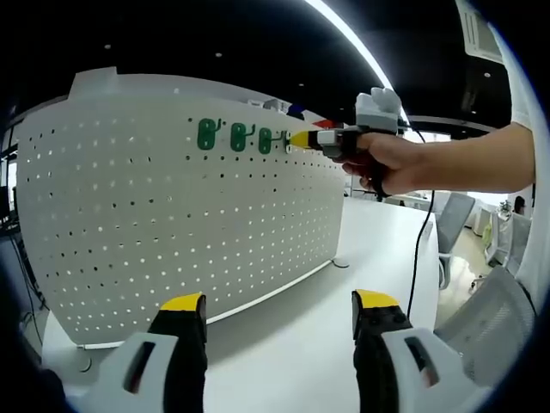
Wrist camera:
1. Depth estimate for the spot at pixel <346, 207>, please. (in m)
1.393
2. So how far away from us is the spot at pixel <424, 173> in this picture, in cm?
17.5
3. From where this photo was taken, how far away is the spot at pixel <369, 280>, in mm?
420
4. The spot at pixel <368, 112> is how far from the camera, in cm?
20.9
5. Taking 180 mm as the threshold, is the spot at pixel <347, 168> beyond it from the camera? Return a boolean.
true
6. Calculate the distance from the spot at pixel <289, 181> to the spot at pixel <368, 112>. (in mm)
194
